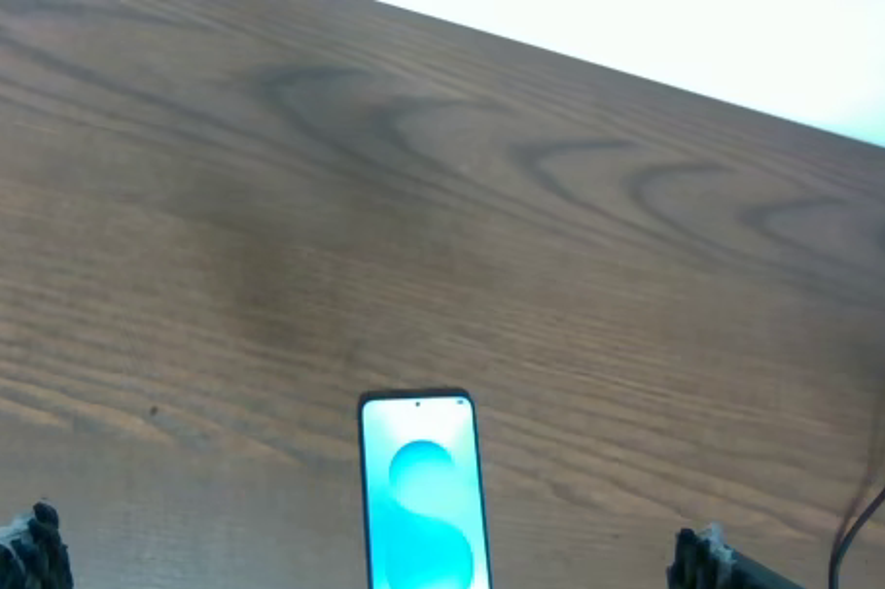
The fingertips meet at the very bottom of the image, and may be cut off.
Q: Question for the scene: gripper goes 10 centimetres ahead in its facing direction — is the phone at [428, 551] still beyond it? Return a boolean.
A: True
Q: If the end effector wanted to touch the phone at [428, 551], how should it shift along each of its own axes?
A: Go 0.033 metres to the right, 0.204 metres down and 0.218 metres forward.
